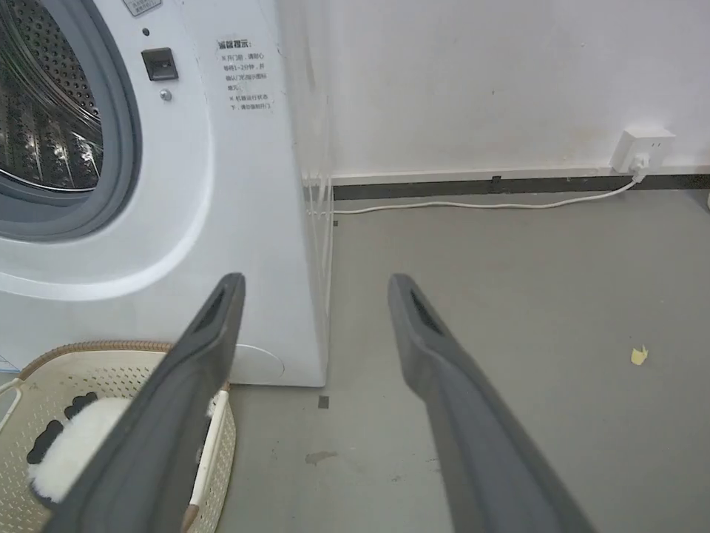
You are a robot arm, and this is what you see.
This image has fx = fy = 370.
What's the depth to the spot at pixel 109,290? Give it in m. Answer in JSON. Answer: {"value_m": 0.40}
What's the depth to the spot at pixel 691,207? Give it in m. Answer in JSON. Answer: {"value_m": 0.90}
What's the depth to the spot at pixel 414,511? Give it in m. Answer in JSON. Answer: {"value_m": 0.47}
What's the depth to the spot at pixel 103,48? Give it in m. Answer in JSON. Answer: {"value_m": 0.24}
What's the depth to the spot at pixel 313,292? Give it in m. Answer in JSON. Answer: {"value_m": 0.40}
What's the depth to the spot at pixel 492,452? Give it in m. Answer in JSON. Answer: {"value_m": 0.07}
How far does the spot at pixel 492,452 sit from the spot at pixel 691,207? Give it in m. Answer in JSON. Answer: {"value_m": 1.13}
